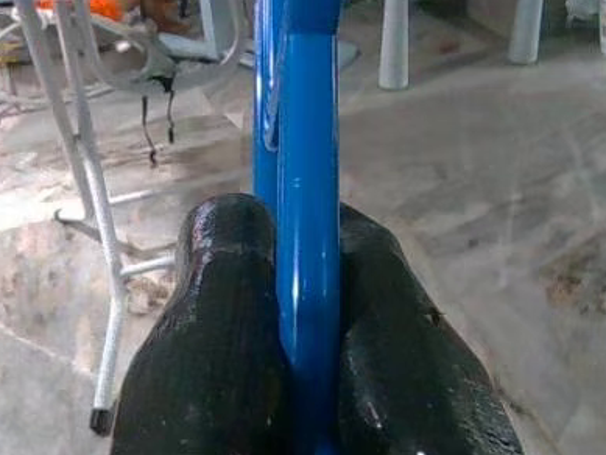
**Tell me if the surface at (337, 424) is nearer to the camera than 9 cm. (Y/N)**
Y

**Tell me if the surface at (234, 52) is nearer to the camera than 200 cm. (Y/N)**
Y

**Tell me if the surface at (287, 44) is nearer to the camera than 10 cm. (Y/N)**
Y

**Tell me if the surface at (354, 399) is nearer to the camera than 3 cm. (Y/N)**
N

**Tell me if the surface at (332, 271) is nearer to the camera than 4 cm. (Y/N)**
N

